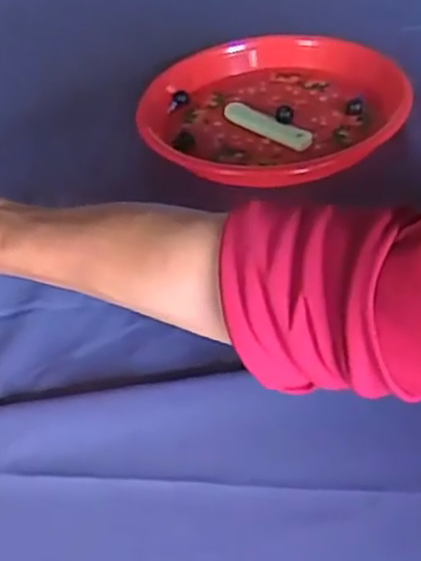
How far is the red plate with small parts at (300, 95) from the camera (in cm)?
65.5
